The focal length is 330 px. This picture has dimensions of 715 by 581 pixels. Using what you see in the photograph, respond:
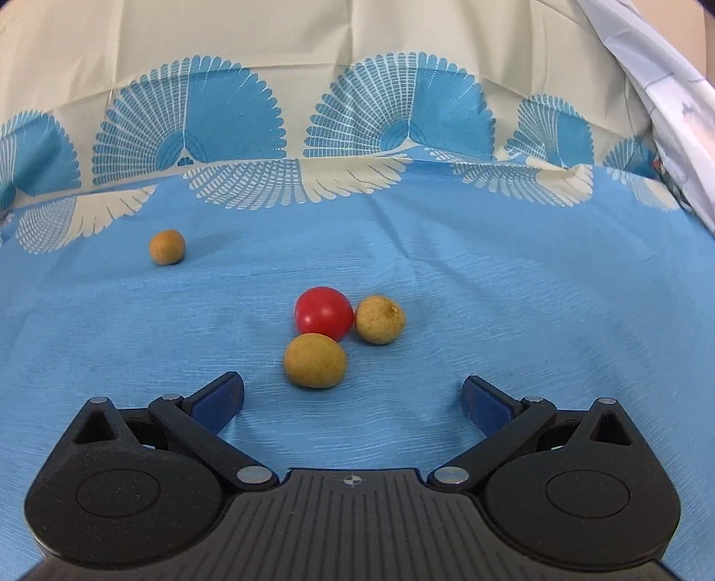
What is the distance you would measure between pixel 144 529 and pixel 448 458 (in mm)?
110

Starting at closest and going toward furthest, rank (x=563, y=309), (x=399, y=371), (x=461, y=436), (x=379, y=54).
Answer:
(x=461, y=436)
(x=399, y=371)
(x=563, y=309)
(x=379, y=54)

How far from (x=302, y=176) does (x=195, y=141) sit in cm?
16.0

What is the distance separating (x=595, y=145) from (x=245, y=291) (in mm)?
675

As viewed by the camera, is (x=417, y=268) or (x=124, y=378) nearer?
(x=124, y=378)

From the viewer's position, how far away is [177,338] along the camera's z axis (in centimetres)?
16.7

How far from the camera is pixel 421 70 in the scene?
36.1cm

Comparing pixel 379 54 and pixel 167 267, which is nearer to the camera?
pixel 167 267

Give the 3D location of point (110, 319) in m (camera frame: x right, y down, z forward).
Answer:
(-0.159, 0.013, 0.177)

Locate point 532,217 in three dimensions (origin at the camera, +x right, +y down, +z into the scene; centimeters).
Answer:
(17.4, -8.1, 28.8)

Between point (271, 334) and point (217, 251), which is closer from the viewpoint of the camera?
point (271, 334)

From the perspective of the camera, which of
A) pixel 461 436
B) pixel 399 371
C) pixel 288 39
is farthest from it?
pixel 288 39

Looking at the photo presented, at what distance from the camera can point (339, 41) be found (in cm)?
33.8

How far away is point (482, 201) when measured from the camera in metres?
0.31

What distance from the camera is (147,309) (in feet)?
0.61

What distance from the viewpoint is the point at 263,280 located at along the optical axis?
0.679ft

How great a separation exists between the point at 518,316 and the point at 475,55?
397 mm

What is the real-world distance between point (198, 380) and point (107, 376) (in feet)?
0.19

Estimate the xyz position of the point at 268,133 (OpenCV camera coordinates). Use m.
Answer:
(-0.108, -0.209, 0.375)

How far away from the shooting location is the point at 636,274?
220 millimetres

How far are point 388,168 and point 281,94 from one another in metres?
0.17

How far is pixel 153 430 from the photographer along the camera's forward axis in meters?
0.08

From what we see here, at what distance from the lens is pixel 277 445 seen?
0.12 m
